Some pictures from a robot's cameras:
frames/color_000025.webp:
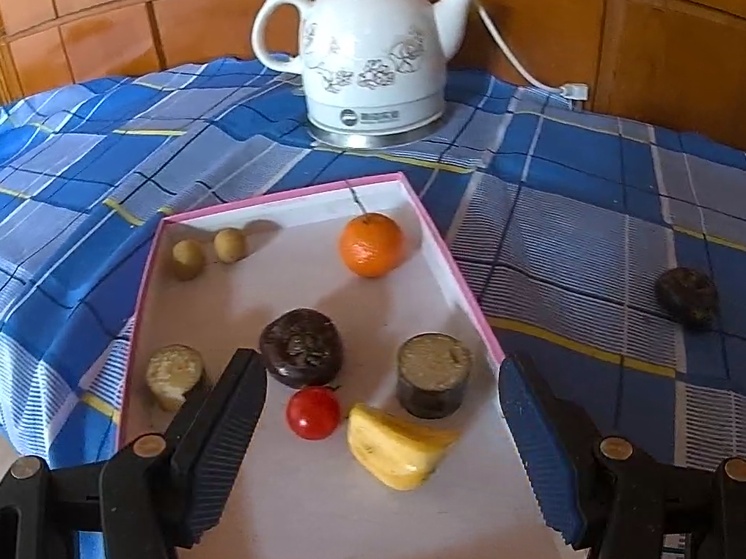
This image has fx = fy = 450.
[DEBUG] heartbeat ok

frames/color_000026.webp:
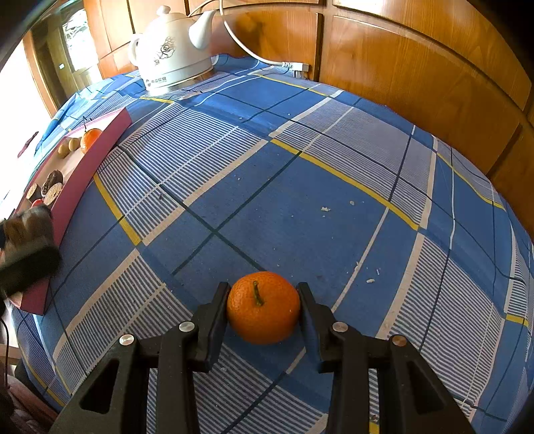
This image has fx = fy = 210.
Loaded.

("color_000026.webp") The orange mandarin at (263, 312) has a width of 3.6cm.
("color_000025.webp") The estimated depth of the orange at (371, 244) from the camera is 27.7cm.
